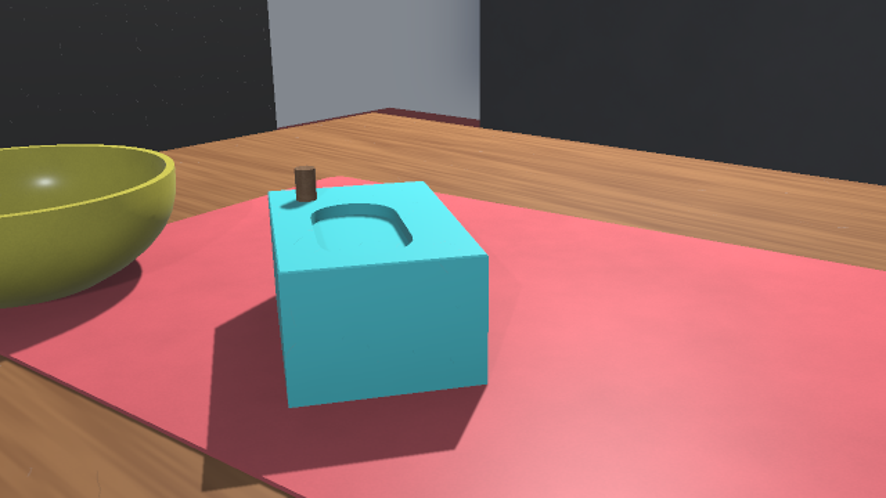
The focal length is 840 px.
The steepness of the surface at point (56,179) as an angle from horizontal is 73 deg.
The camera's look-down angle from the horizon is 19 deg.
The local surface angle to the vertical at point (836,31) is 0 deg.
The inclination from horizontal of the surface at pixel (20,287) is 46 deg.
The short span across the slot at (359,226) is 3.0 cm.
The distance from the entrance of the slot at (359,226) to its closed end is 0.4 cm.
